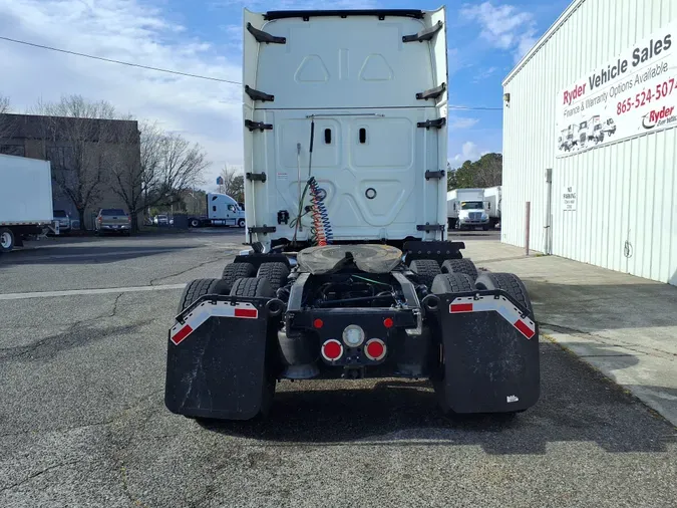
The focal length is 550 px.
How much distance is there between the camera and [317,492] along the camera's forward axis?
311 cm

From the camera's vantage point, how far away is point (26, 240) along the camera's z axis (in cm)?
2753

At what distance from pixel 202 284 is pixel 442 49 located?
3.85m

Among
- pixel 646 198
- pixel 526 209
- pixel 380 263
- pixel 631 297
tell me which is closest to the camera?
pixel 380 263

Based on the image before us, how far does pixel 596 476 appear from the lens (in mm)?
3240

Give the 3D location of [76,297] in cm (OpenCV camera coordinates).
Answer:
(-485, 81, 1019)

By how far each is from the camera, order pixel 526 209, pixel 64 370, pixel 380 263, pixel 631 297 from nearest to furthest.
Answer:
pixel 380 263 → pixel 64 370 → pixel 631 297 → pixel 526 209

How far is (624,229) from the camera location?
37.2 feet

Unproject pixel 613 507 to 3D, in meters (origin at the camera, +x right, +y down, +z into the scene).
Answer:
(1.45, 1.34, 2.90)

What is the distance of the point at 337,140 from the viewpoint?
257 inches

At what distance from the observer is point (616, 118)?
11.7 metres

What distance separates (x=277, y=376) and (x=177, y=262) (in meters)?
13.5

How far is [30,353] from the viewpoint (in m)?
6.24

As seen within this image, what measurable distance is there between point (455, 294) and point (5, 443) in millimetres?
3287

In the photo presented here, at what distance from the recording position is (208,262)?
16844mm

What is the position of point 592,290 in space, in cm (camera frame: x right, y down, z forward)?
(447, 65, 969)

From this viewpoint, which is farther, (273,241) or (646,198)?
(646,198)

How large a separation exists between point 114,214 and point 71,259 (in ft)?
65.7

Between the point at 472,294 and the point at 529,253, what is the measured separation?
13676 mm

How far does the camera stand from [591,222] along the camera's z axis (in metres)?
13.0

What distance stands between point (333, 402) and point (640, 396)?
8.46 ft

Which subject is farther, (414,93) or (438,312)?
(414,93)
